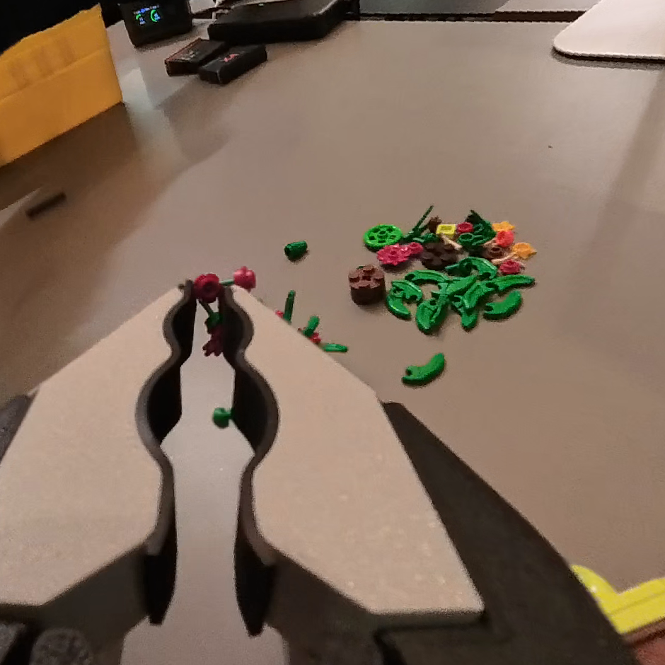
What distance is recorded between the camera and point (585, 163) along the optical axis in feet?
1.07

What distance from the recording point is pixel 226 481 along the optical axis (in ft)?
0.68

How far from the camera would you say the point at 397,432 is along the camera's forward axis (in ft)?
0.30

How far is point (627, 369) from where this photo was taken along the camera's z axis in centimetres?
22.7

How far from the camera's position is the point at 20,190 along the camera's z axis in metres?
0.42

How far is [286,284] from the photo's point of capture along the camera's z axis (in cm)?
28.5

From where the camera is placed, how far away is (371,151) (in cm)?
37.1

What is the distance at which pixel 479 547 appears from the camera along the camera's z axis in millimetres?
76

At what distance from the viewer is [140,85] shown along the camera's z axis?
545 millimetres
